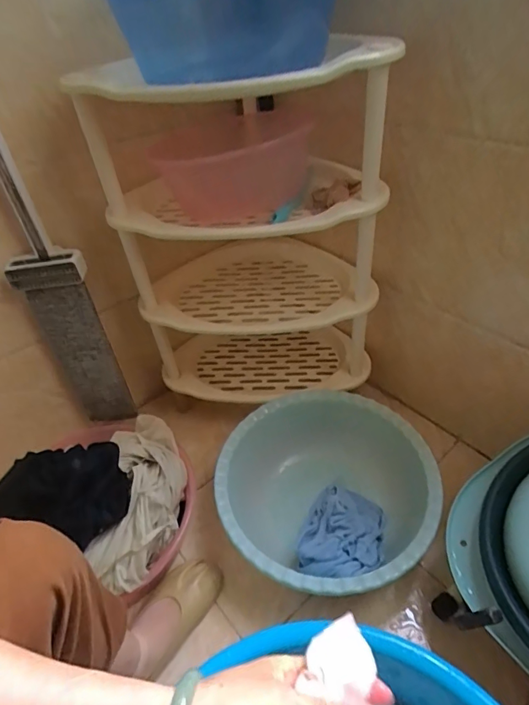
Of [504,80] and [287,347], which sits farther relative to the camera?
[287,347]

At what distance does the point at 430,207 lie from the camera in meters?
0.74

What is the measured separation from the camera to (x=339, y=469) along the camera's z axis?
32.75 inches

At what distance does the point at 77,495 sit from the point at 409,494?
56.3 centimetres

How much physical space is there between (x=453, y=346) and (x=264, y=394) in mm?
398

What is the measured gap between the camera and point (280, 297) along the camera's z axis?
884 mm

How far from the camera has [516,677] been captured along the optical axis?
0.60 m

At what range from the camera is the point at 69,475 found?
25.33 inches

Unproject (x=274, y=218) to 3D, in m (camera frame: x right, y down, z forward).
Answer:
(0.016, -0.214, 0.690)

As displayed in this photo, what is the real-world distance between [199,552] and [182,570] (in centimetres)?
4.7

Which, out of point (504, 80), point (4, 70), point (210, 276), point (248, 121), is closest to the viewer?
point (4, 70)

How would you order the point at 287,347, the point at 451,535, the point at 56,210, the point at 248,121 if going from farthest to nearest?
the point at 287,347, the point at 248,121, the point at 56,210, the point at 451,535

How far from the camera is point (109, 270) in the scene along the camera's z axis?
84.5cm

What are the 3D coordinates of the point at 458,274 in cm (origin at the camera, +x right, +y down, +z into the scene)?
(33.6, -13.5, 74.8)

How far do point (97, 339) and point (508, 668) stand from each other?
0.84 m

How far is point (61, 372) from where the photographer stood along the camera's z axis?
86.4 cm

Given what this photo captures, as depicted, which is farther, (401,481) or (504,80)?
(401,481)

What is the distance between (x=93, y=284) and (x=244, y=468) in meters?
0.47

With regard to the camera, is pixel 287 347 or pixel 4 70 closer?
pixel 4 70

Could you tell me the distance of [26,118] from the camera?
624 millimetres

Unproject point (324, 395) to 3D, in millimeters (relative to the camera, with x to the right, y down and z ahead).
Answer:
(123, 88, 879)

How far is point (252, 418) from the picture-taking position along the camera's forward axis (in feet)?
2.78

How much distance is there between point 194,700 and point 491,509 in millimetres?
498
